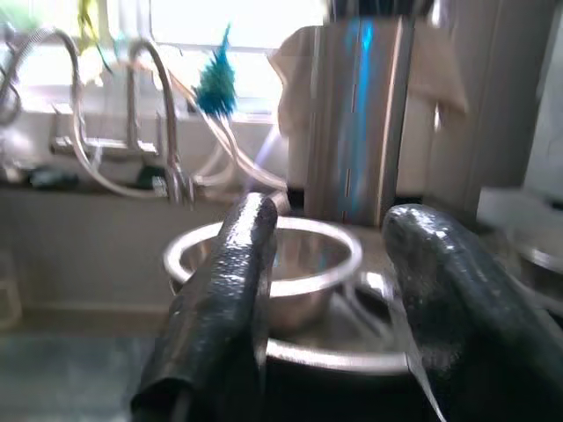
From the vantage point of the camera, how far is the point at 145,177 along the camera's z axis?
62.5 centimetres

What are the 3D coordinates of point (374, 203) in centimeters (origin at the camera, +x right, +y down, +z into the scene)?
(10.8, 0.0, 41.2)

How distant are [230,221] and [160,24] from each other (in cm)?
73.3

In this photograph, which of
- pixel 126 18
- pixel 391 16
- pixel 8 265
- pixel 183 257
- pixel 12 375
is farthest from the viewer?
pixel 126 18

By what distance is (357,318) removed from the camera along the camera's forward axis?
0.21m

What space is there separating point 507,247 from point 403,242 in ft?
0.73

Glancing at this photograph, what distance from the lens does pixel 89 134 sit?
622mm

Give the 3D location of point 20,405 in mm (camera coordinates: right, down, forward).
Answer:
(-113, 88, 153)

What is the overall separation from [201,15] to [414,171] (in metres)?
0.50

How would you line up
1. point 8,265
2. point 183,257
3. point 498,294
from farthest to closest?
1. point 8,265
2. point 183,257
3. point 498,294

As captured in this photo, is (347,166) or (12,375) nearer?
(12,375)

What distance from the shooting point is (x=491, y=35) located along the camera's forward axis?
0.60 metres

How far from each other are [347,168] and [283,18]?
41.0 centimetres

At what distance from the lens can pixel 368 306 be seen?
0.22 m

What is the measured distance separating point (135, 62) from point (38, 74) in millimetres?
243

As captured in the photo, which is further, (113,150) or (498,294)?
(113,150)

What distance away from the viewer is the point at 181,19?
0.68 meters

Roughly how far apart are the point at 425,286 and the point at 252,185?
0.53 metres

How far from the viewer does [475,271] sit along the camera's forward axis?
0.208 ft

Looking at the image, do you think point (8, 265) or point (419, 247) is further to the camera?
point (8, 265)

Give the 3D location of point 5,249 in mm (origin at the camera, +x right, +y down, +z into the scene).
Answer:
(-491, 82, 625)

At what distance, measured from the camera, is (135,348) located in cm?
19.3

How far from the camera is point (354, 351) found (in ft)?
0.60
